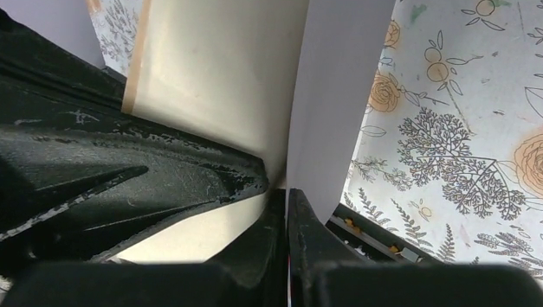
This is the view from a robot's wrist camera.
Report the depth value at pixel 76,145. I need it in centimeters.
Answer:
9.2cm
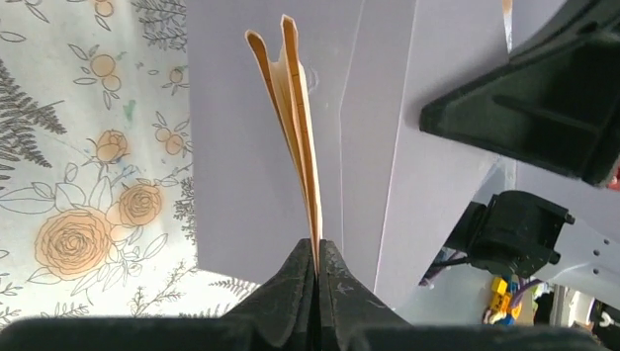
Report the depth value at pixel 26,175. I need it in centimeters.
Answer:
21.7cm
